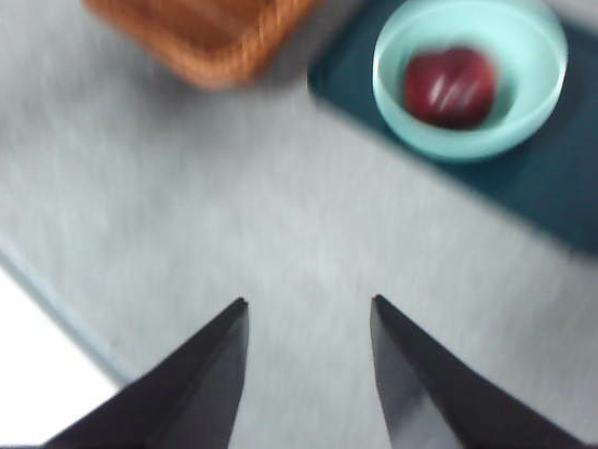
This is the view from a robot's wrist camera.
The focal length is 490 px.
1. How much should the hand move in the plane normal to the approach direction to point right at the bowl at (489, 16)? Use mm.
It's 125 millimeters right and 66 millimeters up in the gripper's frame.
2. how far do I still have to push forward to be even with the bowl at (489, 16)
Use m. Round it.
Roughly 0.26 meters.
